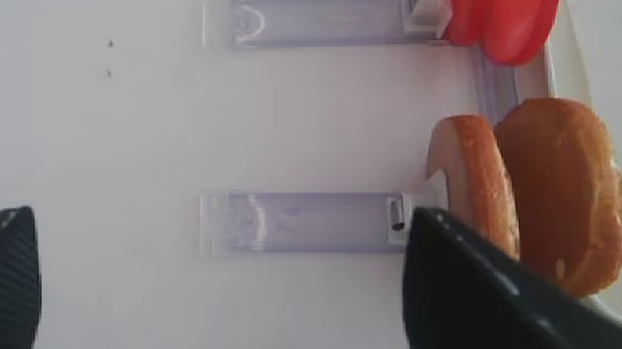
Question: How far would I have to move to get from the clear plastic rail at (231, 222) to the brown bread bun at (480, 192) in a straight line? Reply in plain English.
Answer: My estimate is 15.0 centimetres.

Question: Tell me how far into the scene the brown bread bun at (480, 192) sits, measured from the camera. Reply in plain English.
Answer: About 28.4 centimetres from the camera.

